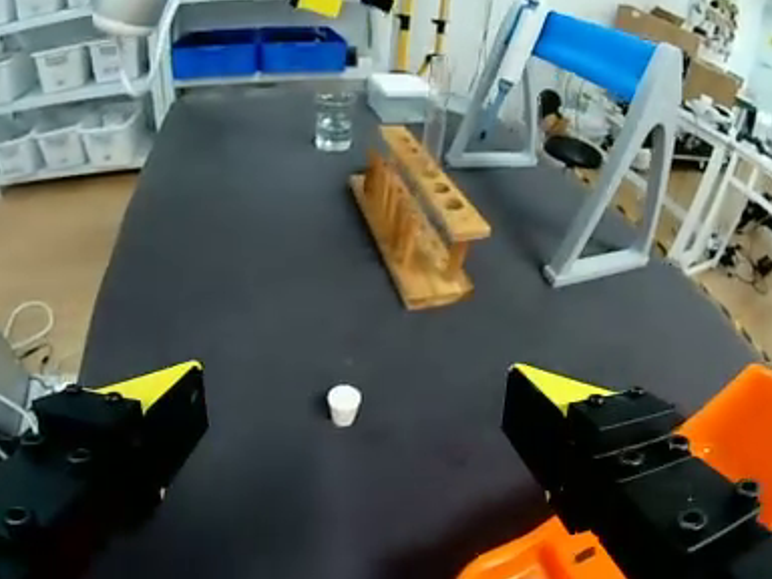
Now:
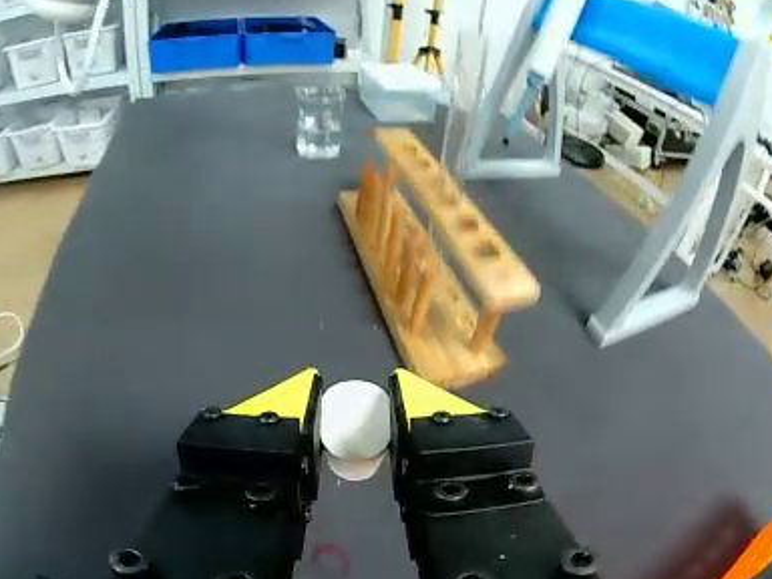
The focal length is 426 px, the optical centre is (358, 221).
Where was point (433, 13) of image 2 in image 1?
[439, 22]
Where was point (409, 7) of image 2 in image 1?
[416, 17]
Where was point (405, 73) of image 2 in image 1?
[405, 81]
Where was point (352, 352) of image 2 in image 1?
[359, 283]
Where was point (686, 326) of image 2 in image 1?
[636, 281]
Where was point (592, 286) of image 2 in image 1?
[550, 244]
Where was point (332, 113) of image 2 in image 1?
[345, 115]
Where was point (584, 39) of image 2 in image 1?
[543, 53]
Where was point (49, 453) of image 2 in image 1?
[128, 354]
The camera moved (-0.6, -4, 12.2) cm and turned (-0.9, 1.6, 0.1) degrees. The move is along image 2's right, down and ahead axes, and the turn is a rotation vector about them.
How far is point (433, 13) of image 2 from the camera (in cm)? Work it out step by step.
In image 1: (439, 22)
Lens distortion: too large to triangulate
Depth ~ 195.5 cm
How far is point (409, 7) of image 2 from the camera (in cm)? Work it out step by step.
In image 1: (416, 17)
Lens distortion: too large to triangulate
Depth ~ 230.5 cm
